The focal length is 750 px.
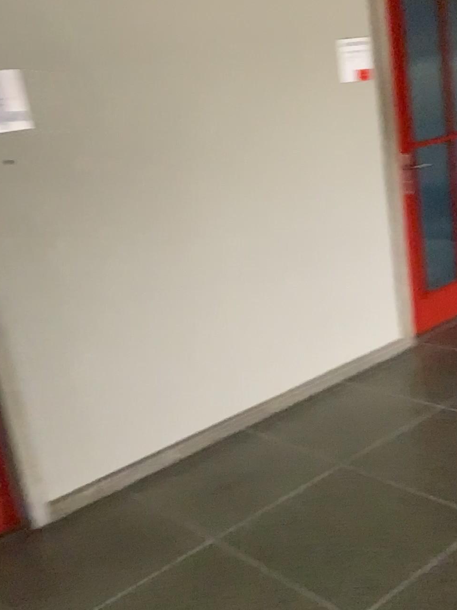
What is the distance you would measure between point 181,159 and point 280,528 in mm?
1601

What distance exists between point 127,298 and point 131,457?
2.28 feet

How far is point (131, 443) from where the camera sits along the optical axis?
327cm

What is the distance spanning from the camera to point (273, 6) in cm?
352

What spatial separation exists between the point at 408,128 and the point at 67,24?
2.09m

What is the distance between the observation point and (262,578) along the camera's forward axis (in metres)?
2.41

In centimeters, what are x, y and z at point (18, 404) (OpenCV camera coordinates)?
(-81, 38, 293)

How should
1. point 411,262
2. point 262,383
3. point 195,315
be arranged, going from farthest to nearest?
point 411,262
point 262,383
point 195,315

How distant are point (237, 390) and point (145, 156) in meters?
1.19

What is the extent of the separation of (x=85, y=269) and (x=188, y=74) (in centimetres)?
96

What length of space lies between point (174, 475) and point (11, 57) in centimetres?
178

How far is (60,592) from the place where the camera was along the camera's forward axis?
2.51 m

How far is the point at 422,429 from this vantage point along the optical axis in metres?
3.26

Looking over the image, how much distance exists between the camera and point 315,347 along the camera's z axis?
3.93 m

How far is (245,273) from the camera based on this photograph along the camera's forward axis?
3579mm

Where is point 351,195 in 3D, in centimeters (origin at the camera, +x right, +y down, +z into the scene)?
(66, -59, 401)

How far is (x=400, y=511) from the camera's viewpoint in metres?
2.65

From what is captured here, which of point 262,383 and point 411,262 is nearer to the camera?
point 262,383

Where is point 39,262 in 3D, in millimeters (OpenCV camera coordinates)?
(-725, -162, 2928)

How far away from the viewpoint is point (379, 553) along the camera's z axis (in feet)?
7.96

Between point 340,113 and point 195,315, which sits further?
point 340,113

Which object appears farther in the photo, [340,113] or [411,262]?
[411,262]

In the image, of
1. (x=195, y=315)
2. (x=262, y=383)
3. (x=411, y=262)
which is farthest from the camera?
(x=411, y=262)
